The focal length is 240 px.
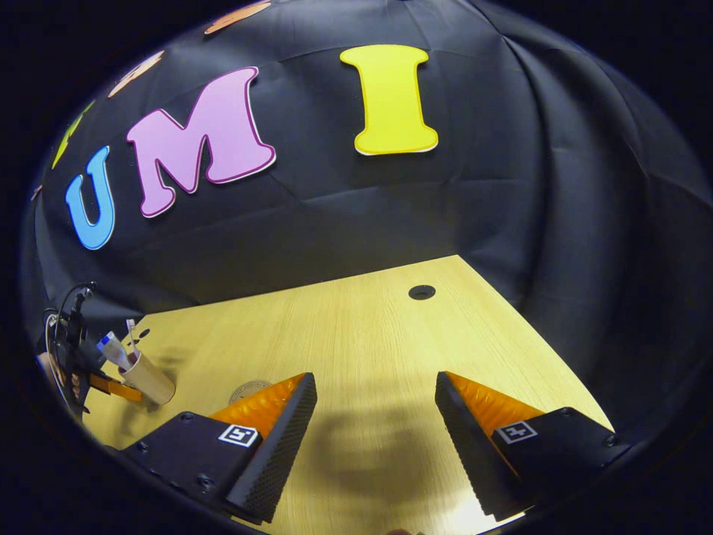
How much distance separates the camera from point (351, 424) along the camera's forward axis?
22.5 cm

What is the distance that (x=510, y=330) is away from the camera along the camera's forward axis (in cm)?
30.1

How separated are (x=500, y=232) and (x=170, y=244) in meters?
0.816

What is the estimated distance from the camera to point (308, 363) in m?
0.345

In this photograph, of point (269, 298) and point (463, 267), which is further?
point (269, 298)

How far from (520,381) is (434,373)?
11.9 cm

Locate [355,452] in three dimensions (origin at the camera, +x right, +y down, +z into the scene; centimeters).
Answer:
(-0.4, 22.9, 18.7)

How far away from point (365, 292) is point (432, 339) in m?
0.211

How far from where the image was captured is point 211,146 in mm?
354

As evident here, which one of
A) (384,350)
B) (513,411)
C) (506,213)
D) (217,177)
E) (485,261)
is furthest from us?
(485,261)

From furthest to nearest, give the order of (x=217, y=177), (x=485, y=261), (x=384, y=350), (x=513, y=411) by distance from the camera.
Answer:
(x=485, y=261) → (x=217, y=177) → (x=384, y=350) → (x=513, y=411)

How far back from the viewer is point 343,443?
0.201 metres

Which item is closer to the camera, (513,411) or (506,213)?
(513,411)

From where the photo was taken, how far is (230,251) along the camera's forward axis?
508 mm

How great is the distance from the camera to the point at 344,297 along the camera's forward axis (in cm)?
51.2

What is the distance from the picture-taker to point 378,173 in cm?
43.3

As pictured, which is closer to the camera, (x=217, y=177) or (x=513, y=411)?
(x=513, y=411)

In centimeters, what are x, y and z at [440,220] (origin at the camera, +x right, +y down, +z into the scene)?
(18.5, -12.0, 49.8)

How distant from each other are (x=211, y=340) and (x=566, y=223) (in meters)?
0.843

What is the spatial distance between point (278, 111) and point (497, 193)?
1.633 feet

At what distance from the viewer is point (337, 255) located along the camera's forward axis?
544mm

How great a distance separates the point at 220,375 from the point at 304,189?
0.433 metres

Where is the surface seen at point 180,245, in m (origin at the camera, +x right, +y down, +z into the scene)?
(-0.438, -0.065, 0.474)
